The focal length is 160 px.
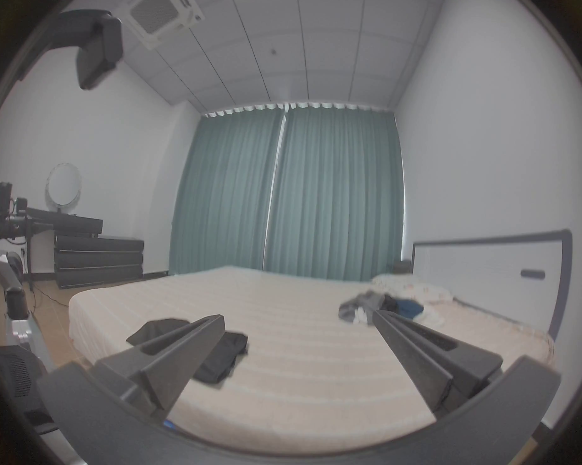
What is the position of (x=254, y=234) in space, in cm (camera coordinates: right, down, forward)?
(-46.6, 1.9, 204.1)

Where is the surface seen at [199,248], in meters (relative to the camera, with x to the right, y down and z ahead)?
(-1.336, 0.226, 2.192)

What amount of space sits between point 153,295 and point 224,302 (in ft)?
1.160

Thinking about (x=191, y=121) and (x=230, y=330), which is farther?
(x=191, y=121)

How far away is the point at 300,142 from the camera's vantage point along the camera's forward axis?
2.045m

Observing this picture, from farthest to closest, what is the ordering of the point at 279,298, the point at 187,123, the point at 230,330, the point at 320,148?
the point at 187,123
the point at 320,148
the point at 279,298
the point at 230,330

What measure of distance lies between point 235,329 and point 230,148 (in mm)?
2487

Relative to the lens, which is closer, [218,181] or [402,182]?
[402,182]

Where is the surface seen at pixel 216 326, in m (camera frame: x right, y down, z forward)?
(-0.043, 0.053, 0.080)

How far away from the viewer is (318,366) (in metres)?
0.351

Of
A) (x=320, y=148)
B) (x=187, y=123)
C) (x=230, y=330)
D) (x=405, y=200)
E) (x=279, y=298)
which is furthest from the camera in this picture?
(x=187, y=123)

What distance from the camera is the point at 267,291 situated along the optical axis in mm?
1015

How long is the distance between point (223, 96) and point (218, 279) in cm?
270.2

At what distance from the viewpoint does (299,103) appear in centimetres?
213.1

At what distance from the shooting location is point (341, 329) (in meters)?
0.564

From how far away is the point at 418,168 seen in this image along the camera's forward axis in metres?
1.414

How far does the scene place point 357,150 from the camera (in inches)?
75.17

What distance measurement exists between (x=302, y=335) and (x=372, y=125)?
260.4cm

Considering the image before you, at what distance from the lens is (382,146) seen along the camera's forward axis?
6.105 ft

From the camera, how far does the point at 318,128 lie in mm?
2031

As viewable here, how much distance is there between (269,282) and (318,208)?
3.549 feet

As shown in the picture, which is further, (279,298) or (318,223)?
(318,223)

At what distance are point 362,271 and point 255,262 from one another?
1317mm
